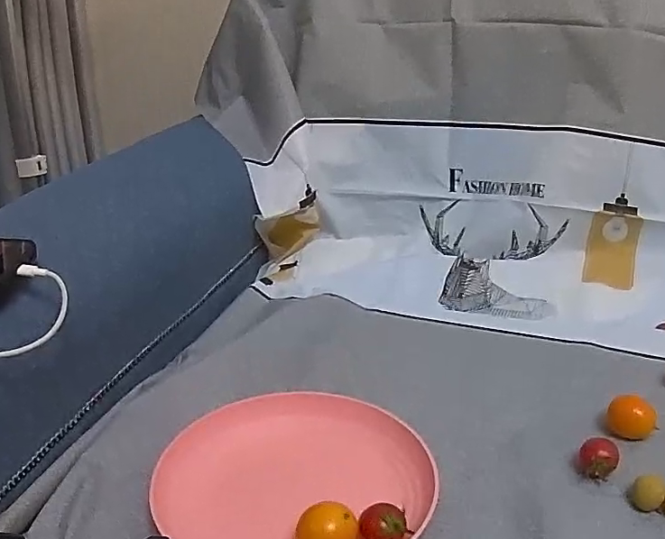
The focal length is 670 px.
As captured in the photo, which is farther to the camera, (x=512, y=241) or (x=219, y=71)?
(x=219, y=71)

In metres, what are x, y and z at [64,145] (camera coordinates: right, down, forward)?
(-0.472, -0.231, 1.121)

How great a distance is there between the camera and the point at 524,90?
0.739m

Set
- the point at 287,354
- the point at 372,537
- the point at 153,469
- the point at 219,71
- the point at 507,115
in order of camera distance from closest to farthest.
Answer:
the point at 372,537 → the point at 153,469 → the point at 287,354 → the point at 507,115 → the point at 219,71

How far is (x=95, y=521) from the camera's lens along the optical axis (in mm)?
424

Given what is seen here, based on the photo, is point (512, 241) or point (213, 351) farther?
point (512, 241)

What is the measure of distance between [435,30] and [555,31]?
0.140 m

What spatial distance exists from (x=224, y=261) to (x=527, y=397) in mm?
352

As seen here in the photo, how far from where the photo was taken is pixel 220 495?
45.2cm

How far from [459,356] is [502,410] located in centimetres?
8.7

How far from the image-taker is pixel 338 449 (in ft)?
1.612

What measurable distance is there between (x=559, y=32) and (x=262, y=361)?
1.603 ft

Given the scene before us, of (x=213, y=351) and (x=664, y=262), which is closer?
(x=213, y=351)

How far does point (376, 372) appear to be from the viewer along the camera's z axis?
60.4 cm

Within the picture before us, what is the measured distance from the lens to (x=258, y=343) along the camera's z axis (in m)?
0.640

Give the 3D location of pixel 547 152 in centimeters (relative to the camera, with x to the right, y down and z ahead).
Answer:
(23.9, -13.8, 73.7)

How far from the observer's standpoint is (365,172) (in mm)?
822

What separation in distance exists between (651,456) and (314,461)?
264mm

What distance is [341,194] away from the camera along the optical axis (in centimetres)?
83.5

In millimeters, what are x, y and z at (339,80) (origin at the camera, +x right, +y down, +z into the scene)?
(5, -230, 802)

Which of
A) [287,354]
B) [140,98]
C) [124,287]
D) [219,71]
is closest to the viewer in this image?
[124,287]

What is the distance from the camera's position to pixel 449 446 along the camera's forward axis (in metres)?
0.506

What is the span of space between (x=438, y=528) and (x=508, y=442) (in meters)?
0.111
